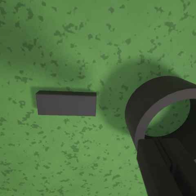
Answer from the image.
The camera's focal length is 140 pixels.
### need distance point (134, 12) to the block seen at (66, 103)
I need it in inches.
4.6 inches

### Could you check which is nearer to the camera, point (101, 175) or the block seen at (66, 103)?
the block seen at (66, 103)

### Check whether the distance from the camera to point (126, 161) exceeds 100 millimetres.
yes

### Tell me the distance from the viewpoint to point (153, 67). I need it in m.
0.156 metres

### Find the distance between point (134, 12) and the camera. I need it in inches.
5.4 inches

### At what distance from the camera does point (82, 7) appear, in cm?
13.4 centimetres

